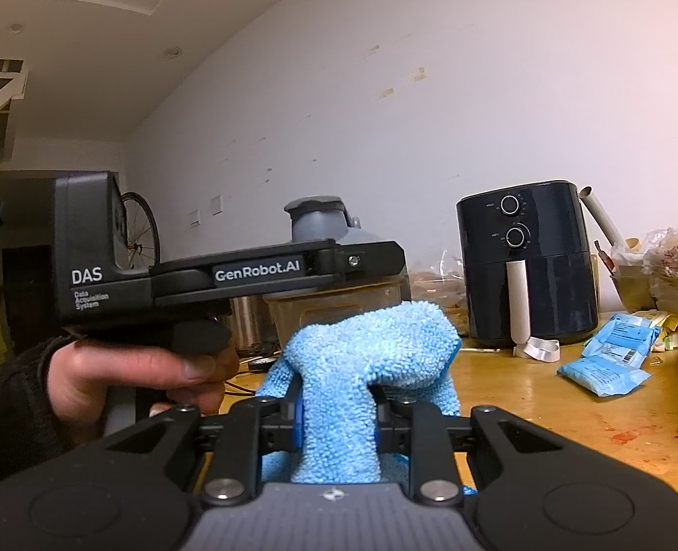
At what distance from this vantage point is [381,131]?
1.255m

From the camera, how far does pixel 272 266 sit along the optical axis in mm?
146

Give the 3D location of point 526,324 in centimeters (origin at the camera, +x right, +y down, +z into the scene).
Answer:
(30.3, 7.5, 53.1)

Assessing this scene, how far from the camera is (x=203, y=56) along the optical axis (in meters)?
1.883

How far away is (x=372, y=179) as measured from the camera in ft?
4.234

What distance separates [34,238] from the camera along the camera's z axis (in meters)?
2.766

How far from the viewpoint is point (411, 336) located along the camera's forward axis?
0.119m

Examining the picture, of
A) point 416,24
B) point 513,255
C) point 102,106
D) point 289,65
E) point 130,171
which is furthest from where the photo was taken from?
point 130,171

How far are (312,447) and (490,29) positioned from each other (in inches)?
53.22

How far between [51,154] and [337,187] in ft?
8.138

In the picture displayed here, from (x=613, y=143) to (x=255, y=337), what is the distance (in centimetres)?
116.9

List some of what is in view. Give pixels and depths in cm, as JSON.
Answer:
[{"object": "light blue microfibre cloth", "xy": [373, 351], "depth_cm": 11.1}, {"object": "black air fryer", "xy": [524, 262], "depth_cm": 54.0}, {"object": "lid", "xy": [315, 218], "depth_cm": 20.9}, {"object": "wooden table", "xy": [580, 420], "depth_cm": 27.6}]

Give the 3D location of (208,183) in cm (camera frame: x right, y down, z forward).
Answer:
(-72.4, -51.9, 189.8)

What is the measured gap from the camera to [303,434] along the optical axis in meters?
0.098

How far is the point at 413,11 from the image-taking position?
3.661ft

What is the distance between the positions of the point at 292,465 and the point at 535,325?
0.586m

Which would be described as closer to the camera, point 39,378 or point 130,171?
point 39,378

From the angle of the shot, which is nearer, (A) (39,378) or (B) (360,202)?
(A) (39,378)
